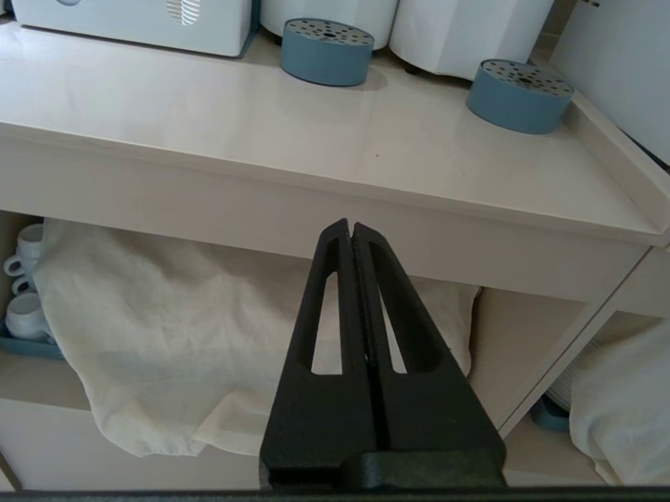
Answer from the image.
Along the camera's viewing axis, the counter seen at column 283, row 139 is 44.3 centimetres out.
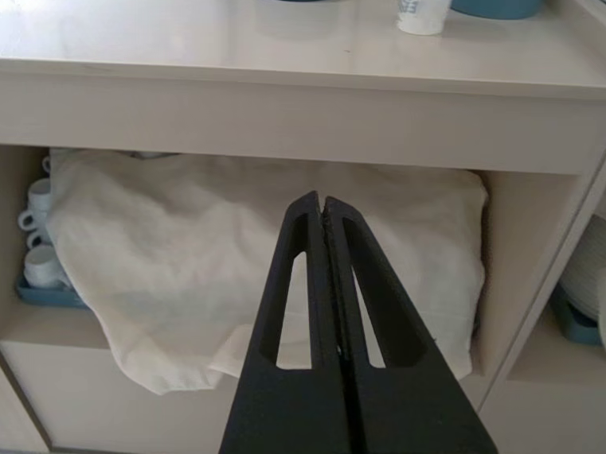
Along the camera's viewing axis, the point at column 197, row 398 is 90.9 centimetres out.
